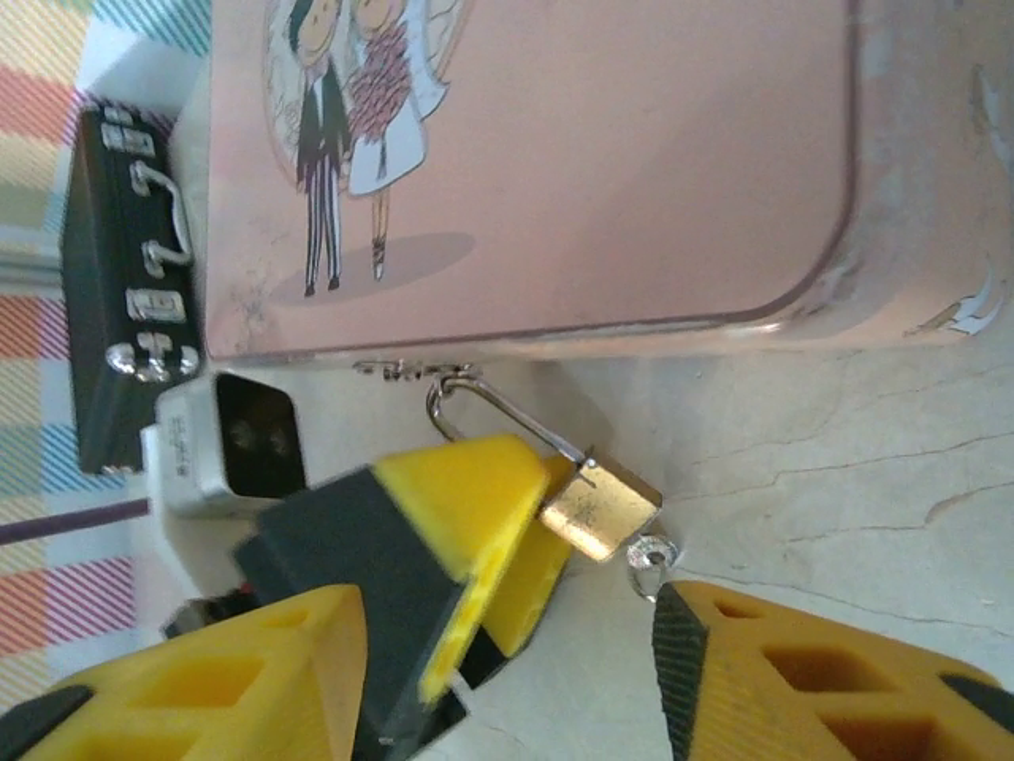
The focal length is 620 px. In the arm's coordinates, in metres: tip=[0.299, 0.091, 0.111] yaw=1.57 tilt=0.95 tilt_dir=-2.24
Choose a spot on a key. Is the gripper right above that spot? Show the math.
Key: at (650, 558)
Where the gripper would land: (794, 534)
Offset right in the image ~ -0.044 m
Offset up in the image ~ -0.013 m
Image right, in the arm's axes = (cos(yaw), sin(yaw)) = (cos(1.57), sin(1.57)) = (0.001, 1.000)
Image up, in the arm's axes = (-sin(yaw), cos(yaw)) = (-1.000, 0.001)
Move = offset right * image right + offset up * image up = -0.044 * (0.001, 1.000) + (-0.013) * (-1.000, 0.001) = (0.013, -0.044) m
New position = tip + move = (0.299, 0.091) + (0.013, -0.044) = (0.312, 0.047) m
Distance to move = sqrt(0.013**2 + (-0.044)**2) = 0.046 m
Lined up (within 0.02 m)? 0.046 >= 0.02, so no
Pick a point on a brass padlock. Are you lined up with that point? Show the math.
Brass padlock: at (599, 508)
Where the gripper would land: (794, 534)
Offset right in the image ~ -0.049 m
Offset up in the image ~ 0.004 m
Image right, in the arm's axes = (cos(yaw), sin(yaw)) = (cos(1.57), sin(1.57)) = (0.001, 1.000)
Image up, in the arm's axes = (-sin(yaw), cos(yaw)) = (-1.000, 0.001)
Move = offset right * image right + offset up * image up = -0.049 * (0.001, 1.000) + 0.004 * (-1.000, 0.001) = (-0.004, -0.049) m
New position = tip + move = (0.299, 0.091) + (-0.004, -0.049) = (0.295, 0.042) m
Distance to move = sqrt((-0.004)**2 + (-0.049)**2) = 0.049 m
Lined up (within 0.02 m)? 0.049 >= 0.02, so no
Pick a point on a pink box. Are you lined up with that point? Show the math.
Pink box: at (587, 159)
Where the gripper would land: (794, 534)
Offset right in the image ~ 0.008 m, ignoring height (the point only appears left of the landing spot because of the viewpoint)
Offset up in the image ~ 0.071 m
Image right, in the arm's axes = (cos(yaw), sin(yaw)) = (cos(1.57), sin(1.57)) = (0.001, 1.000)
Image up, in the arm's axes = (-sin(yaw), cos(yaw)) = (-1.000, 0.001)
Move = offset right * image right + offset up * image up = 0.008 * (0.001, 1.000) + 0.071 * (-1.000, 0.001) = (-0.071, 0.008) m
New position = tip + move = (0.299, 0.091) + (-0.071, 0.008) = (0.228, 0.099) m
Distance to move = sqrt((-0.071)**2 + 0.008**2) = 0.071 m
Lined up (within 0.02 m)? 0.071 >= 0.02, so no
